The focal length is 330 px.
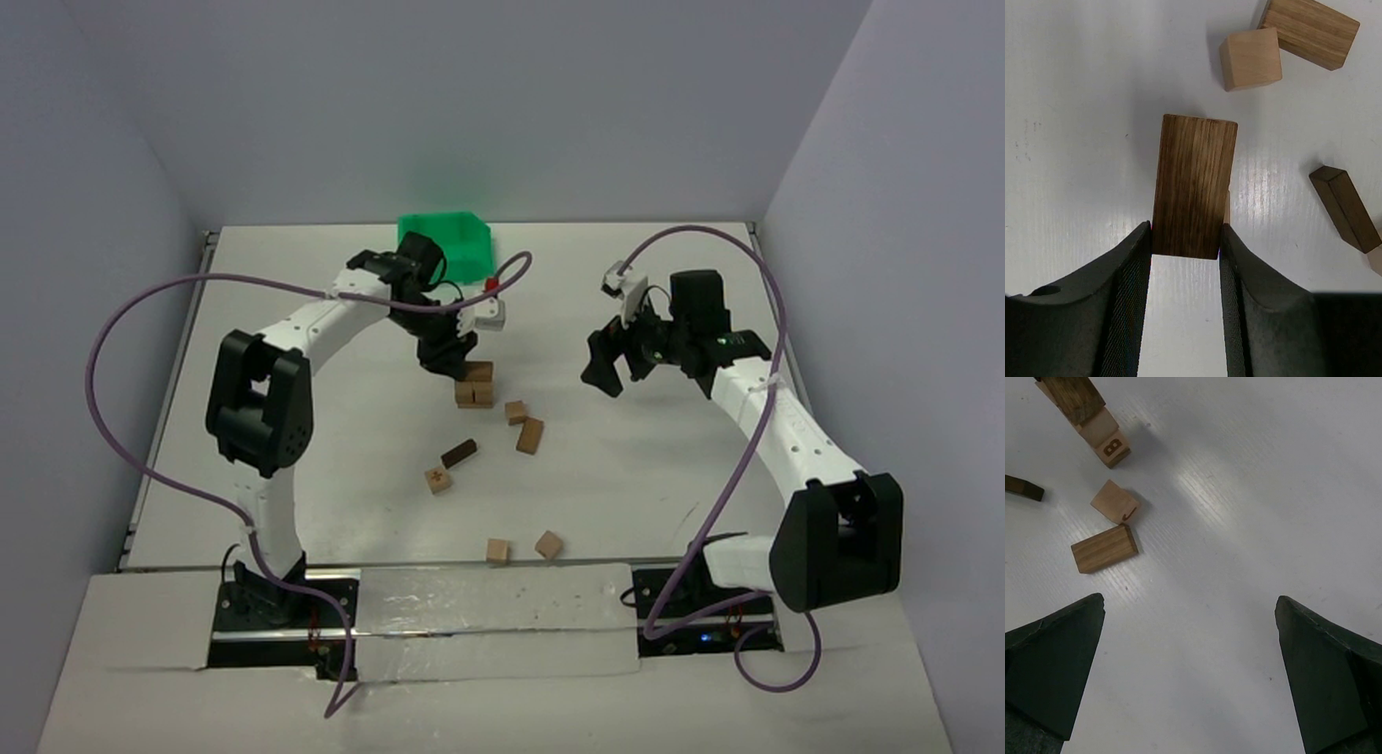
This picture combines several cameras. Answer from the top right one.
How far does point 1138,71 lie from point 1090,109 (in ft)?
0.130

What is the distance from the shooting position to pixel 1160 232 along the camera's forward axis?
0.138m

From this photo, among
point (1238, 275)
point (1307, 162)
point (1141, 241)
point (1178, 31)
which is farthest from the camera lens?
point (1307, 162)

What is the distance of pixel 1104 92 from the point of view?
21.3 centimetres

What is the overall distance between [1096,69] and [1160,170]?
114 millimetres

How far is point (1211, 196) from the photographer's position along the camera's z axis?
13.5 centimetres

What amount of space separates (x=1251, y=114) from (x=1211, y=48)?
0.050m

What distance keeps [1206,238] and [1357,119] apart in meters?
0.161

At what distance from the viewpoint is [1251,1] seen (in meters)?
0.211

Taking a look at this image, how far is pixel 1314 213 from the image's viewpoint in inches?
9.52

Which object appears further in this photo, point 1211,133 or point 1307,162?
point 1307,162

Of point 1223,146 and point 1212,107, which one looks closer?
point 1223,146

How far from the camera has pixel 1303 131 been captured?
0.229m

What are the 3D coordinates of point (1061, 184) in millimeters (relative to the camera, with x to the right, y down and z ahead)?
(-89, -3, 222)

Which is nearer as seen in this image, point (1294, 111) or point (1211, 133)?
point (1211, 133)

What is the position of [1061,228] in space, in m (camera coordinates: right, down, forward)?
(-0.091, 0.028, 0.227)

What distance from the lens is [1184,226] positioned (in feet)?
0.450

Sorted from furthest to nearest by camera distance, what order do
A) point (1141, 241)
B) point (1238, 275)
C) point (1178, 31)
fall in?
point (1178, 31), point (1141, 241), point (1238, 275)

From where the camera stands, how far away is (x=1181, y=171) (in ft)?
0.435

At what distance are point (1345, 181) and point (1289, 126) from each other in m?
0.053

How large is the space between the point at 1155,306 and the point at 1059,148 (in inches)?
5.18

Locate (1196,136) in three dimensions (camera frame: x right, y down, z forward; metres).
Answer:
(0.001, -0.020, 0.130)

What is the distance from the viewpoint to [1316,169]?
0.235 metres
